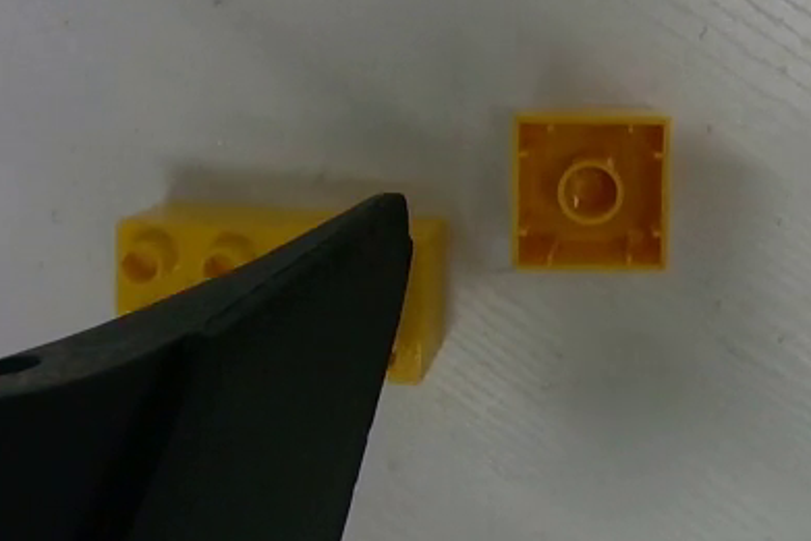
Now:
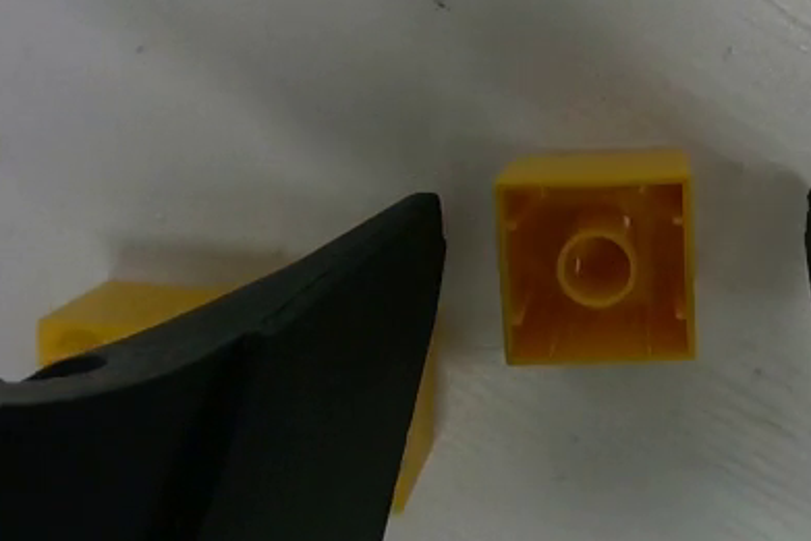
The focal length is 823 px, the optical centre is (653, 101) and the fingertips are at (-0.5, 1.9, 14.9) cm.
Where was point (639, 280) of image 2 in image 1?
[624, 204]
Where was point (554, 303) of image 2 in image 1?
[554, 220]
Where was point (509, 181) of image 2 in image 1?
[524, 116]
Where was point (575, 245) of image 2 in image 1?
[574, 172]
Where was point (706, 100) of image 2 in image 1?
[684, 69]
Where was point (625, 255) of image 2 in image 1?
[613, 183]
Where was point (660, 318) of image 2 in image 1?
[639, 236]
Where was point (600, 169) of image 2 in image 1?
[598, 112]
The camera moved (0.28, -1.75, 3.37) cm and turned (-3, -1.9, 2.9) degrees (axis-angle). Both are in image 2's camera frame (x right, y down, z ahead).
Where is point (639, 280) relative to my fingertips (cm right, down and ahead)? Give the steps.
Same point in image 1: (624, 204)
Lens distortion: small
With the camera's turn undone = (624, 204) rotated by (3, 1.9, -2.9) degrees = (656, 161)
Parallax in y = 161 - 280 = -119 px
Pixels from centre = 161 - 101 = 60 px
Depth = (focal length * move down - pixels from centre * move ahead) / parallax = (823 * (-1.75) - 60 * 3.37) / (-119) = (-1440.25 - 202.2) / (-119) = -1642.45 / (-119) = 13.8 cm
Right of the camera = (x - centre x) * depth / focal length = (639 - 653) * 13.8 / 823 = -0.2 cm
Down from the camera = (y - centre y) * depth / focal length = (280 - 101) * 13.8 / 823 = 3.0 cm
Offset = (right, down, depth) - fingertips = (-0.2, 3.0, 13.8) - (-0.5, 1.9, 14.9) = (0.3, 1.1, -1.1) cm
If I closed now, would that point be between the fingertips? yes
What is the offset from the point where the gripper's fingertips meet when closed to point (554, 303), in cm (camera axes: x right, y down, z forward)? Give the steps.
Same point in image 1: (554, 220)
Lens distortion: small
With the camera's turn undone = (554, 220) rotated by (3, 1.9, -2.9) degrees = (587, 180)
Parallax in y = 180 - 303 = -123 px
Pixels from centre = 180 - 101 = 79 px
Depth = (focal length * move down - pixels from centre * move ahead) / parallax = (823 * (-1.75) - 79 * 3.37) / (-123) = (-1440.25 - 266.23) / (-123) = -1706.48 / (-123) = 13.9 cm
Right of the camera = (x - centre x) * depth / focal length = (554 - 653) * 13.9 / 823 = -1.7 cm
Down from the camera = (y - centre y) * depth / focal length = (303 - 101) * 13.9 / 823 = 3.4 cm
Offset = (right, down, depth) - fingertips = (-1.7, 3.4, 13.9) - (-0.5, 1.9, 14.9) = (-1.2, 1.5, -1.0) cm
If I closed now, would that point be between the fingertips? yes
